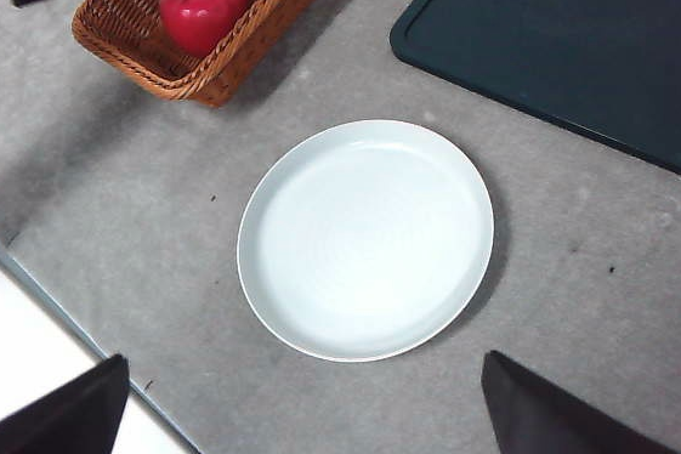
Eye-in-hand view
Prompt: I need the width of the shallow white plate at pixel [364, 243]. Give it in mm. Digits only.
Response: 183

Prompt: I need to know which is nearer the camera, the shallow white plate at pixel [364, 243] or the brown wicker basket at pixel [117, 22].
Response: shallow white plate

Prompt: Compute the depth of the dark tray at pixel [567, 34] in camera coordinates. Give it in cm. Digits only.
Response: 40.6

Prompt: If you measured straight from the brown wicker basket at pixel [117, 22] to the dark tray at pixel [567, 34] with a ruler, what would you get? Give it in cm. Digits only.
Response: 40.6

